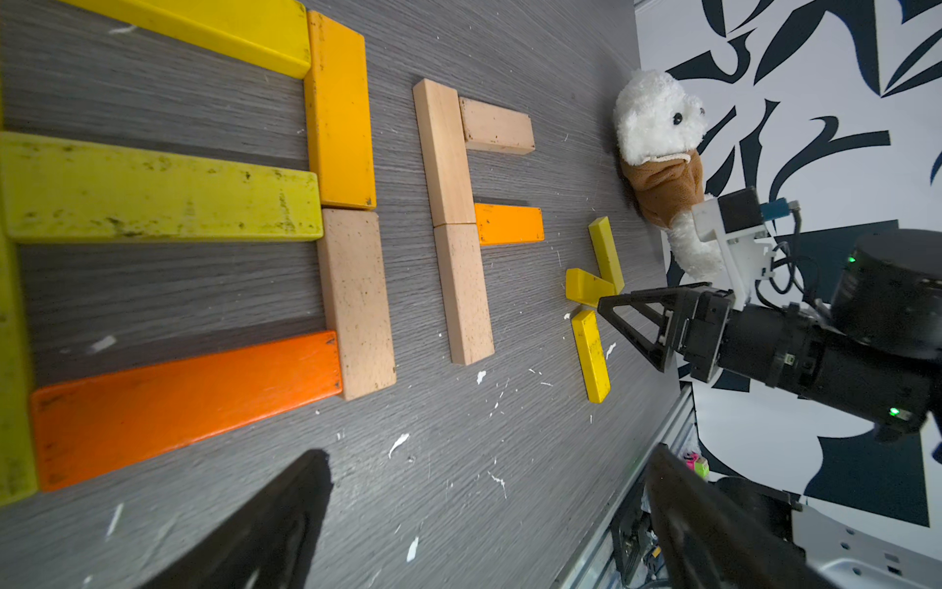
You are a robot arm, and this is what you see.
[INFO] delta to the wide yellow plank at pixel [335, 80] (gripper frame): left: 0.07 m, up: 0.10 m and forward: 0.13 m
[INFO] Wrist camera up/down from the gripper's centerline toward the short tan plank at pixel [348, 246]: up
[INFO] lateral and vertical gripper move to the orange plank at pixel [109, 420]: left: 0.12 m and up: 0.00 m
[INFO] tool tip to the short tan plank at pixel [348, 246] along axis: 0.09 m
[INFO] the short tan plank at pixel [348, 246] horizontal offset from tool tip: left: 0.07 m
